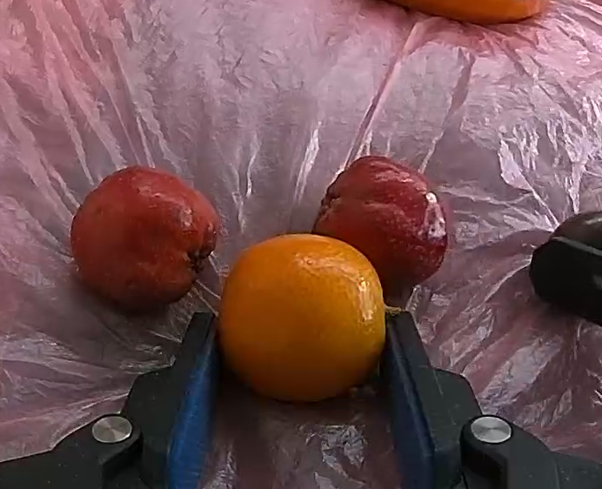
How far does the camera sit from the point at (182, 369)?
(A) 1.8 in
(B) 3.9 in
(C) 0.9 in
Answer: (B)
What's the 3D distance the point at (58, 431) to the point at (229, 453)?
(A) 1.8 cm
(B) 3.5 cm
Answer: (B)
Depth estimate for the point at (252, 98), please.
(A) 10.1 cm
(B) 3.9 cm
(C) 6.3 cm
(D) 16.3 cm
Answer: (D)
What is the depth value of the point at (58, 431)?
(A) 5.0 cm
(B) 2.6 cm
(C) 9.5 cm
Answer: (C)
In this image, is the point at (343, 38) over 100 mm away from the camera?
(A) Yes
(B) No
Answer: (A)
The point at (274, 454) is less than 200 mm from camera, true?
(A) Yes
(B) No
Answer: (A)
